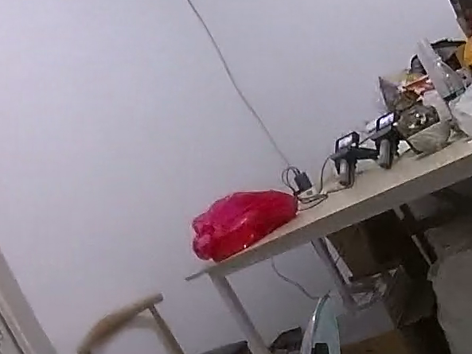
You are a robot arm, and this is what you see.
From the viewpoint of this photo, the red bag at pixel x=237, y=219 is 1.34 m away.
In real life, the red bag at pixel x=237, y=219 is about 0.31 m long.
